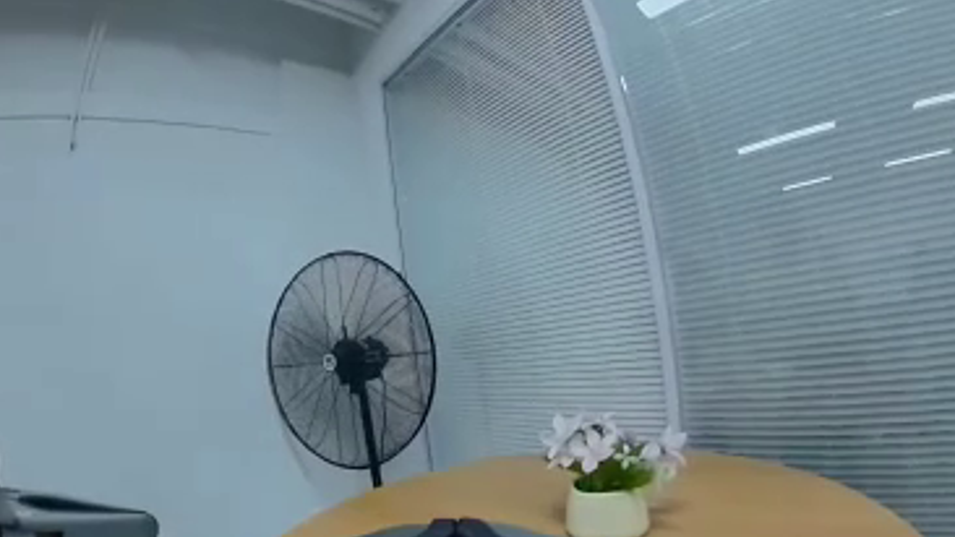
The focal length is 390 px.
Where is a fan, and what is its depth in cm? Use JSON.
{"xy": [353, 350], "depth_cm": 141.0}
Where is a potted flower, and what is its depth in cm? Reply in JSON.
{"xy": [614, 467], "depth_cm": 51.3}
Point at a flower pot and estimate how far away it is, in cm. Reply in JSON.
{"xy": [596, 517], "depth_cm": 52.5}
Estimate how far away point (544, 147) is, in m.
1.16
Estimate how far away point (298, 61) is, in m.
1.78
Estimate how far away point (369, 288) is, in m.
1.42
